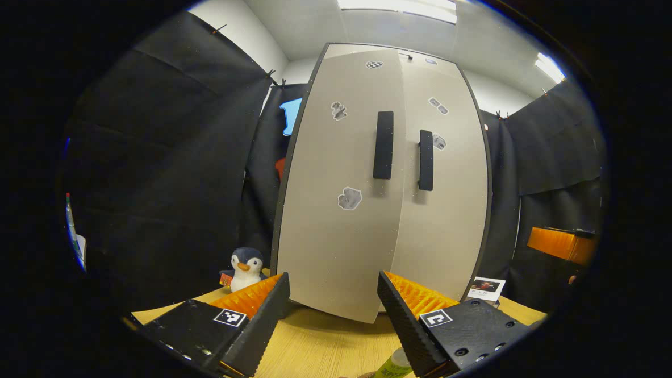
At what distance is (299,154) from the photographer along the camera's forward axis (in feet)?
1.292

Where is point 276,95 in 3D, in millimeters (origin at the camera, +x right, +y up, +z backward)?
(-409, 732, -1073)

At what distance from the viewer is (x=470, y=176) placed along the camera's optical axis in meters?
0.331

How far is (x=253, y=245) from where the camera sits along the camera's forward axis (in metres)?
0.997

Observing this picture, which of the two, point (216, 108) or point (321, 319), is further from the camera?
point (216, 108)

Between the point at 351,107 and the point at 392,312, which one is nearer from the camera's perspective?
the point at 392,312

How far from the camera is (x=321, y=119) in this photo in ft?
1.273

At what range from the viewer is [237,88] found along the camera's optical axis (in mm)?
722

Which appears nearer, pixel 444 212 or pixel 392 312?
pixel 392 312

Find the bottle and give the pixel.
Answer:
(392,369)

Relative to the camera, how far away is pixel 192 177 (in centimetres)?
60.2

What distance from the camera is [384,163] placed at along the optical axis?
0.307 meters

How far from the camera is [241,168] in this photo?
0.941 meters

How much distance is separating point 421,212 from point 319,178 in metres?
0.214

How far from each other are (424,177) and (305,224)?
9.75 inches

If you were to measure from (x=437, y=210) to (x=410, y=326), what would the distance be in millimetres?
309

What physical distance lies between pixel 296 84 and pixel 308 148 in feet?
3.394

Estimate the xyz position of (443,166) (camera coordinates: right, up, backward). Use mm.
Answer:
(224, 56, -336)
